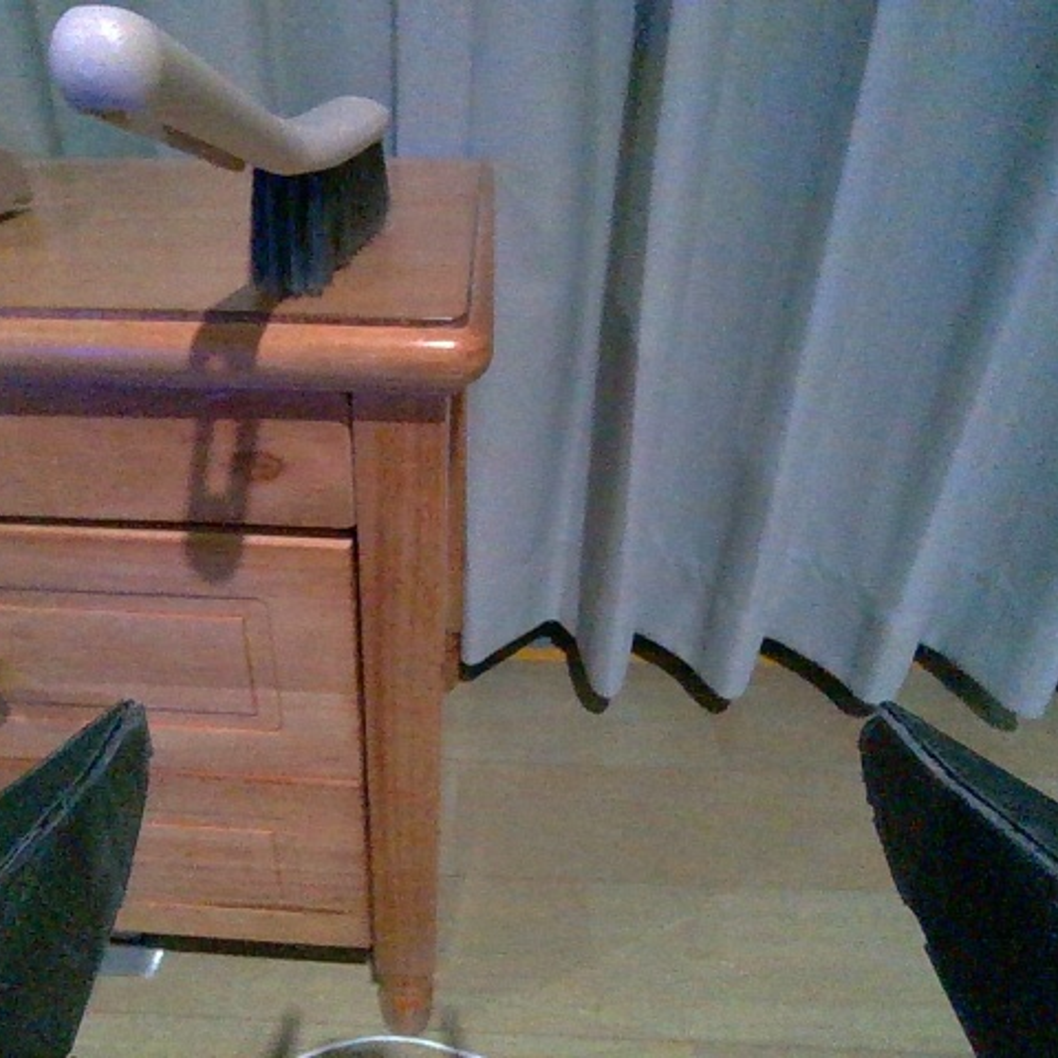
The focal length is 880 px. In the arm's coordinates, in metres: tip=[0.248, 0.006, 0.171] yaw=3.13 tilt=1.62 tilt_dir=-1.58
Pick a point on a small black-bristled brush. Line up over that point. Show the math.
Small black-bristled brush: pixel (122, 71)
Where the gripper would land: below the picture
Error right in the picture ≈ -0.069 m
Error up in the picture ≈ 0.127 m
Picture right, in the arm's axes = (cos(yaw), sin(yaw)) = (cos(3.13), sin(3.13)) = (-1.000, 0.012)
Picture up, in the arm's axes = (-sin(yaw), cos(yaw)) = (-0.012, -1.000)
Move = error right × picture right + error up × picture up = -0.069 × (-1.000, 0.012) + 0.127 × (-0.012, -1.000) = (0.067, -0.128) m
Goal = tip + move = (0.248, 0.006) + (0.067, -0.128) = (0.315, -0.122) m
Length of the move = √(0.067² + (-0.128)²) = 0.144 m
Lined up before the move (within 0.02 m)? 0.144 ≥ 0.02, so no
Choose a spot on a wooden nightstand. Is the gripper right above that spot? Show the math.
Wooden nightstand: pixel (47, 474)
Where the gripper would land: below the picture
Error right in the picture ≈ -0.170 m
Error up in the picture ≈ 0.258 m
Picture right, in the arm's axes = (cos(yaw), sin(yaw)) = (cos(3.13), sin(3.13)) = (-1.000, 0.012)
Picture up, in the arm's axes = (-sin(yaw), cos(yaw)) = (-0.012, -1.000)
Move = error right × picture right + error up × picture up = -0.170 × (-1.000, 0.012) + 0.258 × (-0.012, -1.000) = (0.167, -0.260) m
Goal = tip + move = (0.248, 0.006) + (0.167, -0.260) = (0.415, -0.254) m
Length of the move = √(0.167² + (-0.260)²) = 0.309 m
Lined up (within 0.02 m)? 0.309 ≥ 0.02, so no
